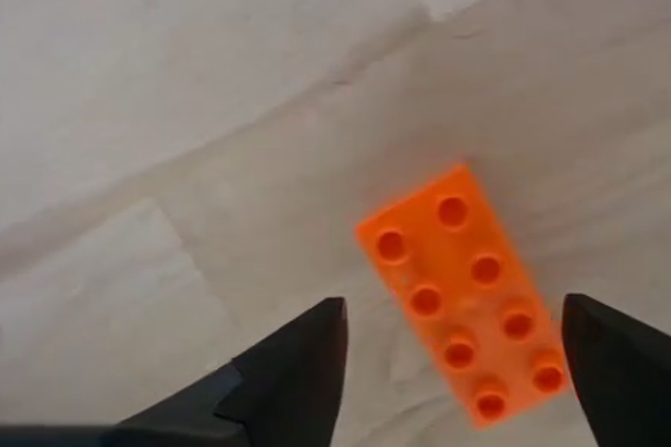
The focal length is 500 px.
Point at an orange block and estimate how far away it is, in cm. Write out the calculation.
Position in the image: (435, 242)
Edges: (409, 196), (530, 405)
Size in the image = √((530 - 409)² + (405 - 196)²) = 241 px
Actual size ≈ 6.1 cm
Distance from the camera = focal length × actual size / size in the image = 500 × 6.1 / 241 = 12.7 cm
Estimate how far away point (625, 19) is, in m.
0.121
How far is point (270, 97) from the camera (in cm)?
13.1
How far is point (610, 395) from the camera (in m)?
0.083
